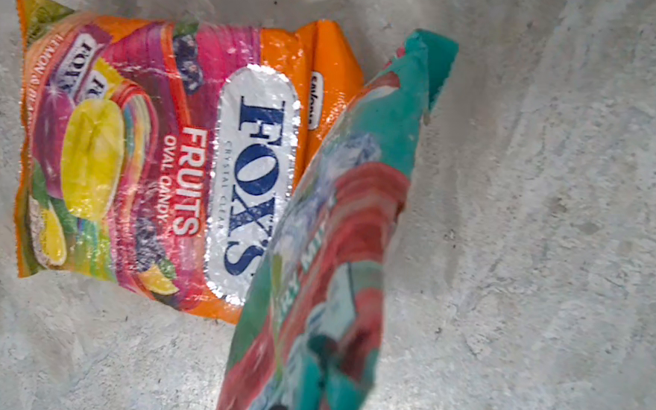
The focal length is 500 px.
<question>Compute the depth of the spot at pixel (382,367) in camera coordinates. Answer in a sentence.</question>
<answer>From the lens, the spot at pixel (382,367) is about 0.232 meters away.</answer>
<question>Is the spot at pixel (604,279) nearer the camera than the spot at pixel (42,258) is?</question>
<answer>Yes.</answer>
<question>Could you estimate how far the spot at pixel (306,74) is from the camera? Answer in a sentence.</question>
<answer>The spot at pixel (306,74) is at a depth of 0.202 meters.</answer>
